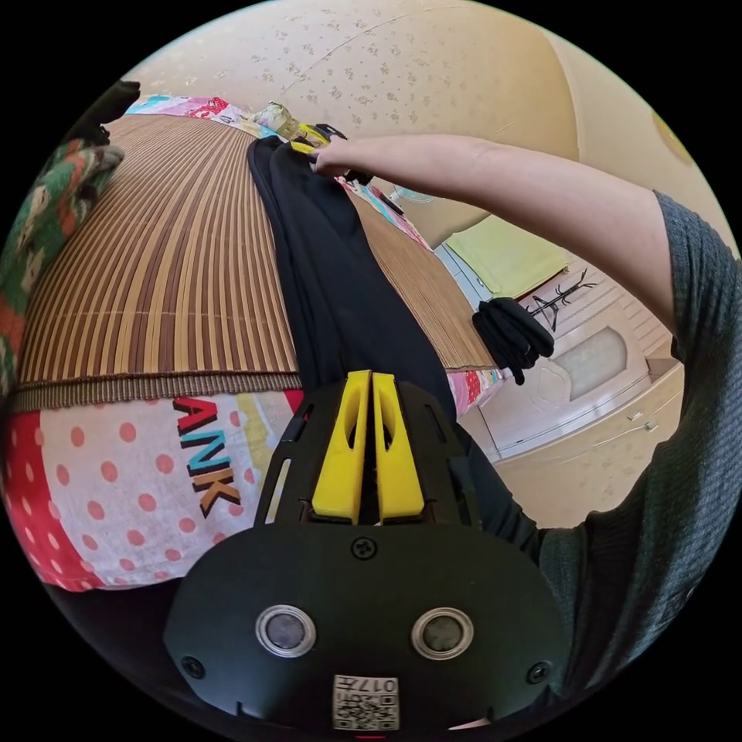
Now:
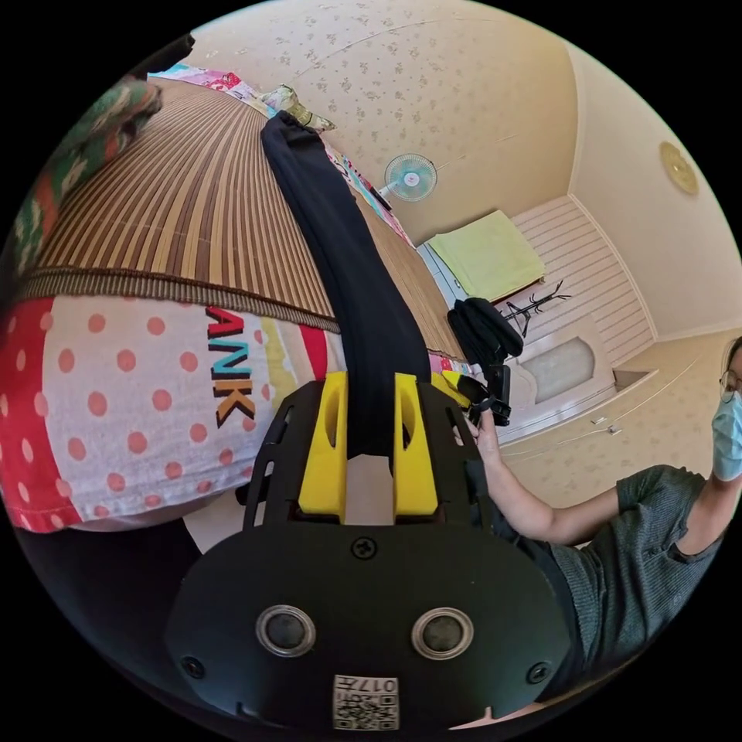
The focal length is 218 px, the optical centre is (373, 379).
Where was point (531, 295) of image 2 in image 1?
[557, 287]
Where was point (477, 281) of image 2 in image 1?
[500, 278]
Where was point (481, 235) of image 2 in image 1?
[499, 229]
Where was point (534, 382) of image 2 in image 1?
[568, 377]
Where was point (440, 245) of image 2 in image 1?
[458, 244]
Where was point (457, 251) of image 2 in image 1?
[477, 248]
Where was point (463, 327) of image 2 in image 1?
[490, 330]
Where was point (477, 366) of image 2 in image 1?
[507, 370]
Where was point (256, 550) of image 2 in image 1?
on the gripper
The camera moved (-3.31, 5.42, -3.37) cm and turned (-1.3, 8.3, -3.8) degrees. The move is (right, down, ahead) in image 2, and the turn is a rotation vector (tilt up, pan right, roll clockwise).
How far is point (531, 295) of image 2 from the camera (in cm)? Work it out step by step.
Same point in image 1: (557, 287)
Lens distortion: too large to triangulate
Estimated depth ≈ 245.1 cm
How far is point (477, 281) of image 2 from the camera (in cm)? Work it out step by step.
Same point in image 1: (500, 278)
Lens distortion: too large to triangulate
Estimated depth ≈ 251.9 cm
